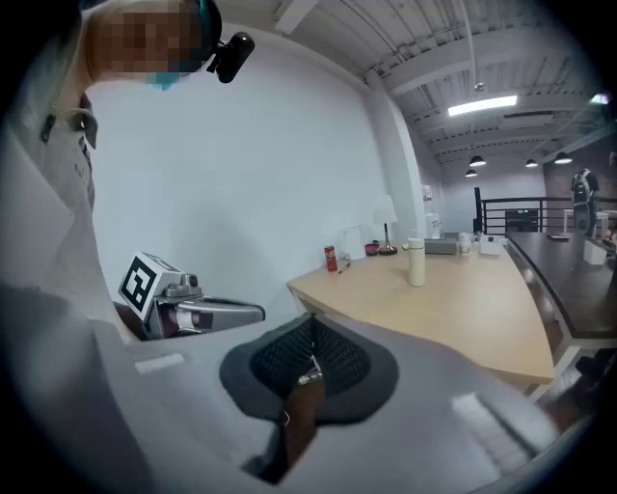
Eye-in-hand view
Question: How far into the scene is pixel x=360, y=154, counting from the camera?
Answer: Pixel x=360, y=154 is at a depth of 1181 mm.

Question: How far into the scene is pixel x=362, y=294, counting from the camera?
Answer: Pixel x=362, y=294 is at a depth of 516 mm.

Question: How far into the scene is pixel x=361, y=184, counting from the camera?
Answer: Pixel x=361, y=184 is at a depth of 1177 mm.

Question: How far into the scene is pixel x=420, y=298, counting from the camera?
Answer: Pixel x=420, y=298 is at a depth of 400 mm.

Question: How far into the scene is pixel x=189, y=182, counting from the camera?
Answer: Pixel x=189, y=182 is at a depth of 490 mm.

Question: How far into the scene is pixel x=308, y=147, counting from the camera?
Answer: Pixel x=308, y=147 is at a depth of 850 mm.

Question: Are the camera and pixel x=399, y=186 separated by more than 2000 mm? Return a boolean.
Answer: False

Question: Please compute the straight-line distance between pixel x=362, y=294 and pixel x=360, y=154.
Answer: The estimated distance from pixel x=360, y=154 to pixel x=362, y=294 is 1225 mm.

